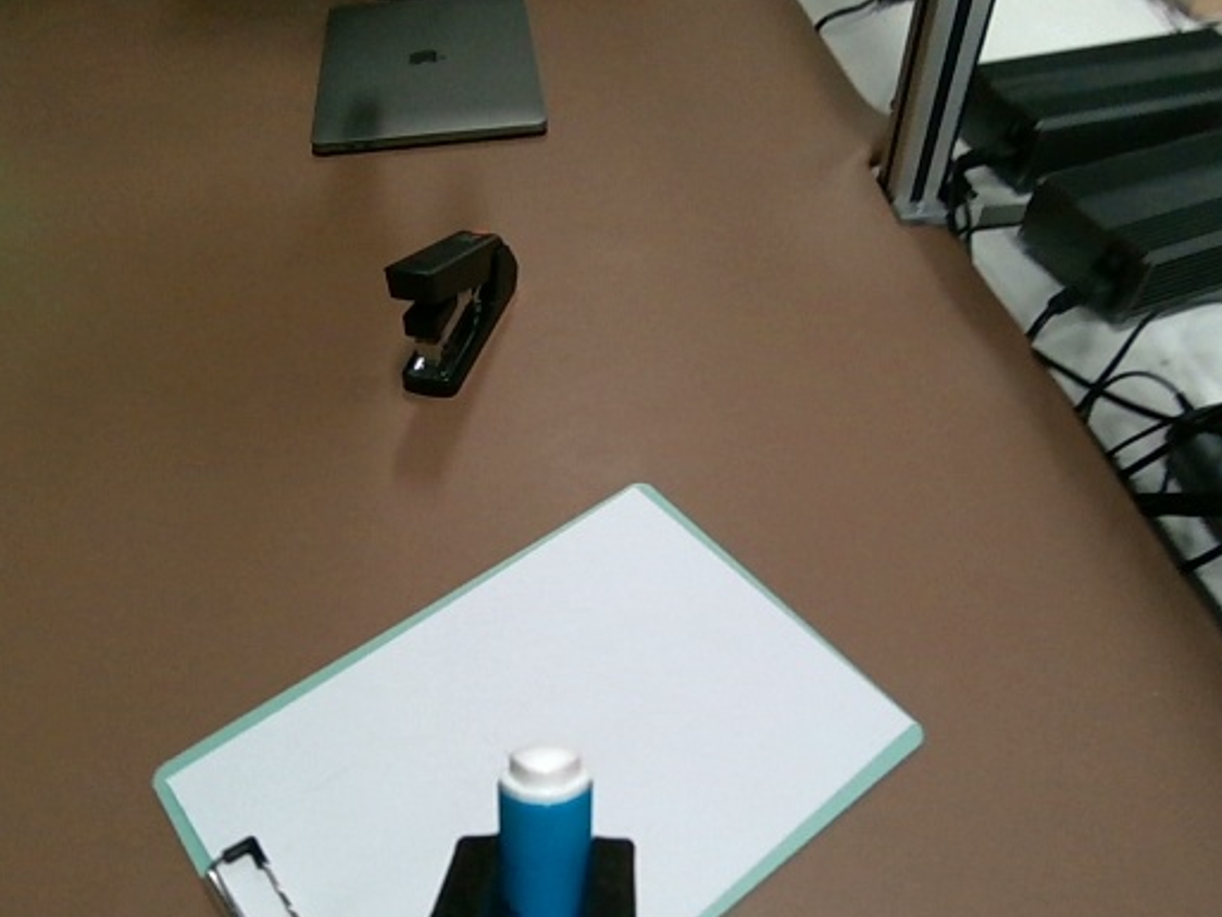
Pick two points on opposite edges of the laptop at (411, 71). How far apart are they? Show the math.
Actual size ≈ 20.9 cm
Endpoints: (321, 80), (534, 60)
Size in the image = √((534 − 321)² + (80 − 60)²) = 214 px
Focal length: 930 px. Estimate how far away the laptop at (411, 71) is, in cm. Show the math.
Distance from the camera = focal length × actual size / size in the image = 930 × 20.9 / 214 = 90.8 cm
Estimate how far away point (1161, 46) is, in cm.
80.6
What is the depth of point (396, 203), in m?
0.77
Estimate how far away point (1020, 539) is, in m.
0.53
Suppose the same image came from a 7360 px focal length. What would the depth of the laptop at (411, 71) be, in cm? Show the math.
Distance from the camera = focal length × actual size / size in the image = 7360 × 20.9 / 214 = 718.8 cm
